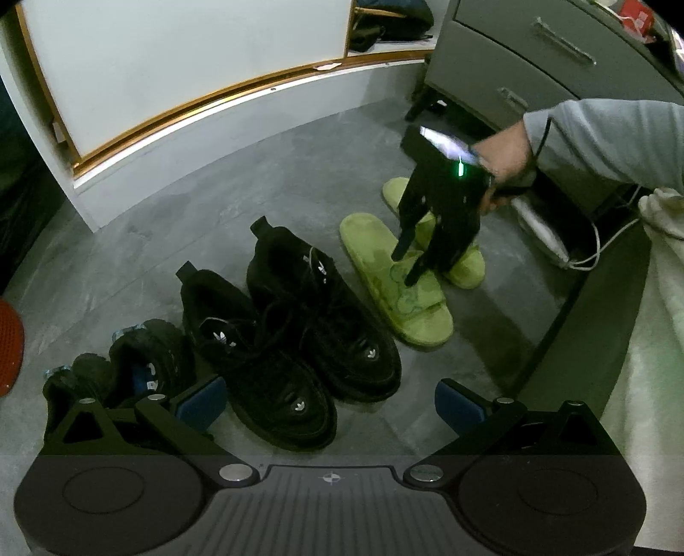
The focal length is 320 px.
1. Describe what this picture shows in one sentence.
A person's arm reaches in with a black gripper-like device over lime-green slides on a grey floor, next to black sneakers and another pair of dark shoes.
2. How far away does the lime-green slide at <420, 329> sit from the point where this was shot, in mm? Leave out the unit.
415
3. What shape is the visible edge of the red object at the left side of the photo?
Its visible edge is curved and rounded.
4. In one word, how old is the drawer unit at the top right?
Unknown
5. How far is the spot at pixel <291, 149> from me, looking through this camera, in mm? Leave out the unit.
574
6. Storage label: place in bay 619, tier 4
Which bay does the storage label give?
The label gives bay 619.
